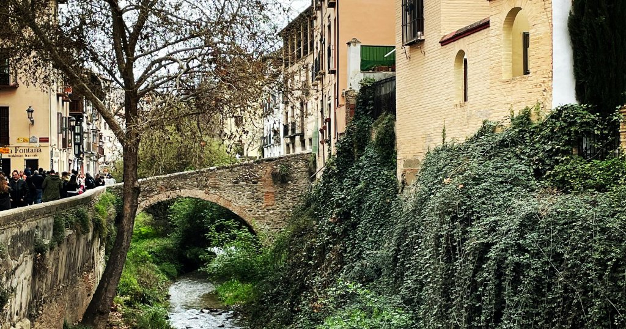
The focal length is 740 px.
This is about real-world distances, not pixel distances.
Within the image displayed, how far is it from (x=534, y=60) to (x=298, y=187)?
19919 mm

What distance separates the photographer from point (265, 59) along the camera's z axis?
14555 millimetres

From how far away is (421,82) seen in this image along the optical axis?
1476 cm

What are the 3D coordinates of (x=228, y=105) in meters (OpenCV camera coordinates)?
(-1.64, -1.15, 14.45)

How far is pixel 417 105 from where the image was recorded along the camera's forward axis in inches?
587

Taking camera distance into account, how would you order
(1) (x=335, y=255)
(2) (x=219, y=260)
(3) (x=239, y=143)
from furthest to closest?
1. (2) (x=219, y=260)
2. (1) (x=335, y=255)
3. (3) (x=239, y=143)

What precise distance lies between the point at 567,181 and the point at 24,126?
24727 millimetres

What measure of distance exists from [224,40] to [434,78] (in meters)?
4.20

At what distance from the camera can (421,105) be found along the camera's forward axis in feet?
48.3

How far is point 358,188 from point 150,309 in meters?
8.42

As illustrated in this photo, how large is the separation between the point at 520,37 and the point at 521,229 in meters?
4.18

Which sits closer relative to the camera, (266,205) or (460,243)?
(460,243)

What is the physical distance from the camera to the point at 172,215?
3616cm

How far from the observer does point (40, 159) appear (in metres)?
29.6

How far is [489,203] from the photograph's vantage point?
32.6 feet

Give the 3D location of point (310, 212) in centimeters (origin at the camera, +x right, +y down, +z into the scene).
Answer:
(-7, 131, 2017)

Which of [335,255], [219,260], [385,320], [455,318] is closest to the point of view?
[455,318]

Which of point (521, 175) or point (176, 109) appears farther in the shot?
point (176, 109)

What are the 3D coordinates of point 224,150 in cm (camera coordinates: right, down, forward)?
(-430, -69, 3584)

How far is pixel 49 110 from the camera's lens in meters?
30.4

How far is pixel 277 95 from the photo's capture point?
1633 centimetres

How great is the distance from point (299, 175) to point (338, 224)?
12820mm
